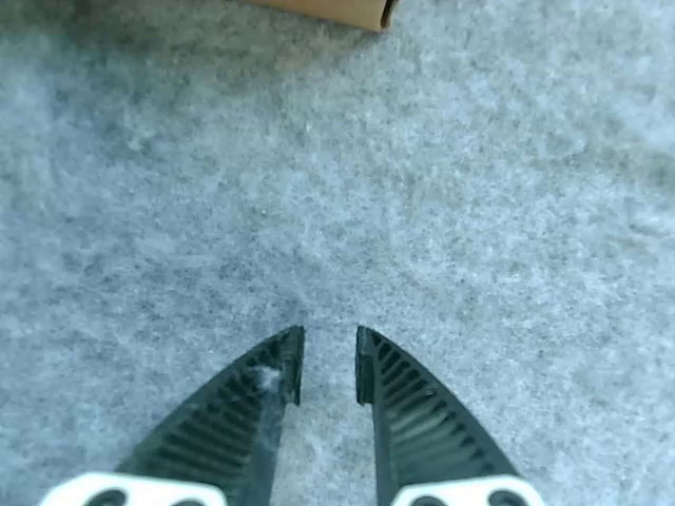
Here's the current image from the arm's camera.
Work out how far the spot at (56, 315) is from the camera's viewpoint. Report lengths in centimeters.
12.3 centimeters
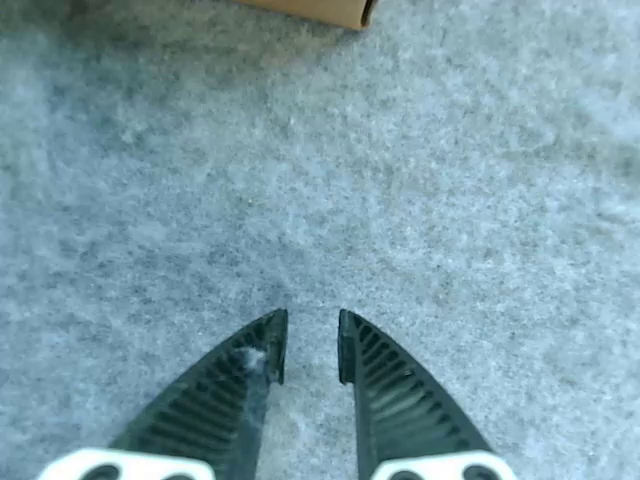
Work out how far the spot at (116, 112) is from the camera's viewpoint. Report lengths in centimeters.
13.1 centimeters
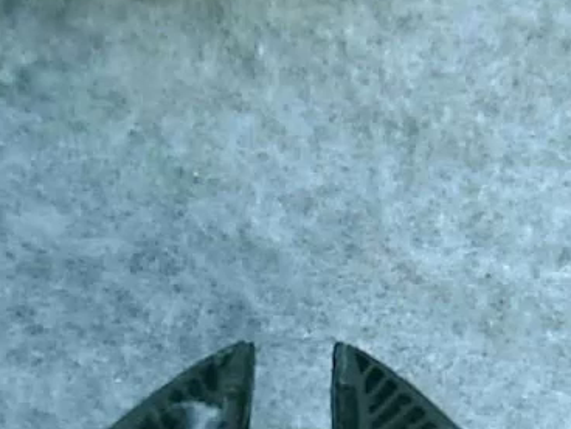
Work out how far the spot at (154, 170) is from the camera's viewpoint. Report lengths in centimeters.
13.3 centimeters
